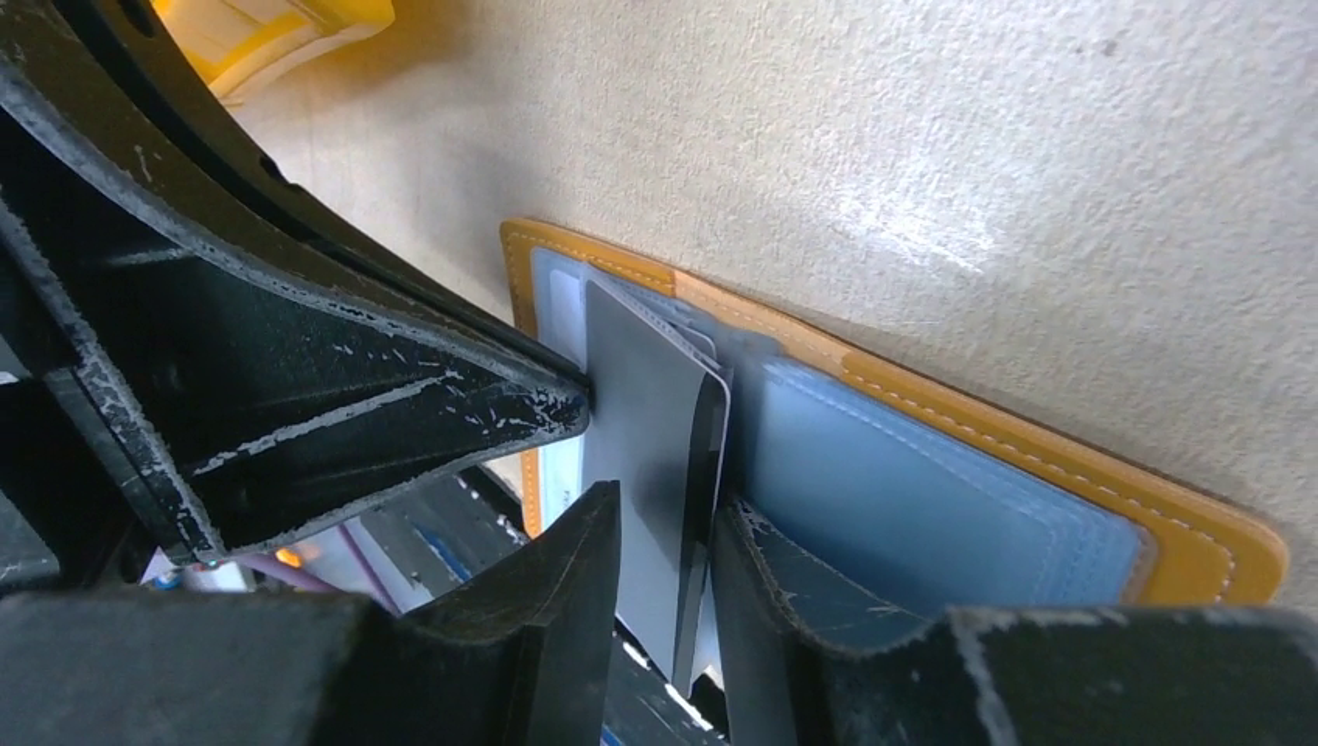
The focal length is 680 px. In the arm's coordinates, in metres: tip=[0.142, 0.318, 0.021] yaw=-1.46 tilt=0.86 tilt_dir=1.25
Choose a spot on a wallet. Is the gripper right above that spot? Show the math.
Wallet: pixel (958, 508)
Where the gripper would land: (668, 498)
Gap right in the image: about 0.057 m
Gap up in the image: about 0.027 m
Image right, in the arm's axes = (cos(yaw), sin(yaw)) = (cos(-1.46), sin(-1.46)) = (0.111, -0.994)
Image up, in the arm's axes = (-sin(yaw), cos(yaw)) = (0.994, 0.111)
Move = gap right * image right + gap up * image up = 0.057 * (0.111, -0.994) + 0.027 * (0.994, 0.111) = (0.033, -0.054) m
Target = tip + move = (0.142, 0.318) + (0.033, -0.054) = (0.175, 0.264) m
Length of the move = sqrt(0.033^2 + (-0.054)^2) = 0.063 m
Lined up (within 0.02 m)? 0.063 >= 0.02, so no
